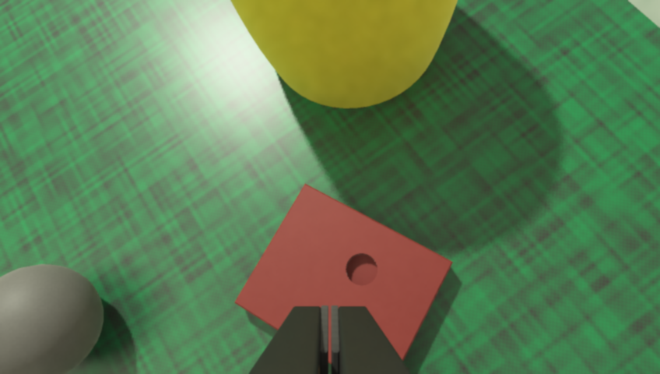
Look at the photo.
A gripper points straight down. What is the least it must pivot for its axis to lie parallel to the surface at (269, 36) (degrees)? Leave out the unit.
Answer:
2
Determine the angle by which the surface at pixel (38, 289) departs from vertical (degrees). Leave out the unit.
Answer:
42
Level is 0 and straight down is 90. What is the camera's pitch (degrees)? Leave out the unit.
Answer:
73
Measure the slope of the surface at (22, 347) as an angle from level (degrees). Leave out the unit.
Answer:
36
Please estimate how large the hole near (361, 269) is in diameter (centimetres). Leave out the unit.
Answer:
1.1
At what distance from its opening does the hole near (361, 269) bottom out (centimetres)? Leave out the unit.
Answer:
0.4
